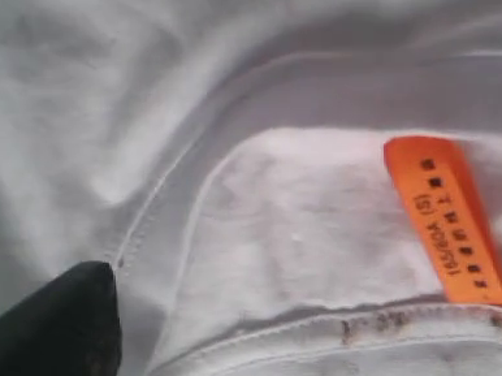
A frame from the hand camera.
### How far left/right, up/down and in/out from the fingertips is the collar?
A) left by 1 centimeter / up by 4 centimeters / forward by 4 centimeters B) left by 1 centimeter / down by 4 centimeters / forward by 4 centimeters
A

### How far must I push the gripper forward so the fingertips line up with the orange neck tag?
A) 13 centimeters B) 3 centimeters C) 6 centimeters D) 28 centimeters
B

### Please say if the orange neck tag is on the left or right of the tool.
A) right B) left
A

